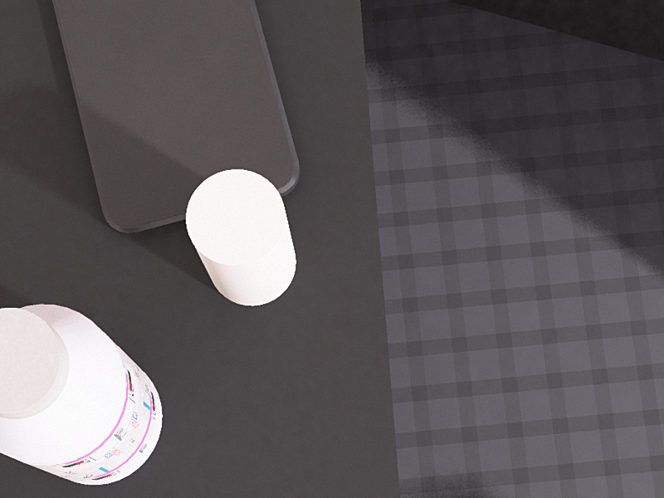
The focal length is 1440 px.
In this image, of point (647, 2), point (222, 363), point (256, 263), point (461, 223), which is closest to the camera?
point (256, 263)

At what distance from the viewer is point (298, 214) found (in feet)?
1.807

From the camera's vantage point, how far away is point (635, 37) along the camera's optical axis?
76.5 cm

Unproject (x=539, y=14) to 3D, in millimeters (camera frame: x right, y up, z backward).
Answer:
(111, 126, -775)

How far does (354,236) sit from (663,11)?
264 mm

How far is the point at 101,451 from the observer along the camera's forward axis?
46.2 cm

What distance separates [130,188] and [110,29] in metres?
0.066

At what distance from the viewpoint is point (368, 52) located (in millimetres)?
792

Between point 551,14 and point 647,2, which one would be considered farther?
point 551,14

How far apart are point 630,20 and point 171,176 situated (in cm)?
30.8

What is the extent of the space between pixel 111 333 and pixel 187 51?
0.371 ft

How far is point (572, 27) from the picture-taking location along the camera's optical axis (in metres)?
0.778

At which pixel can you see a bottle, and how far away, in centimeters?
(72, 397), 42.3 centimeters

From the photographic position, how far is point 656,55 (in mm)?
778

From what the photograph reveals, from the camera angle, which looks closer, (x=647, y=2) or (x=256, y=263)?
(x=256, y=263)

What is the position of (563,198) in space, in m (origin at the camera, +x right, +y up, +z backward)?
(0.123, 0.027, -0.769)

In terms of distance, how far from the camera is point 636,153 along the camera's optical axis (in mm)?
774

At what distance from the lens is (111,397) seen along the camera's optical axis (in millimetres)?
440
